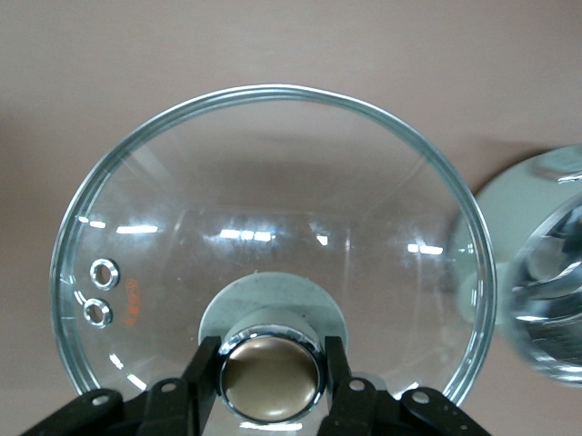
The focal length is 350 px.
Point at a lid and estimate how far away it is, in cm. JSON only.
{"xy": [306, 183], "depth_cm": 38.3}
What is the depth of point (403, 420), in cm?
10.4
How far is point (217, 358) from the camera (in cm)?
14.7
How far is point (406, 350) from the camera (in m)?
0.449
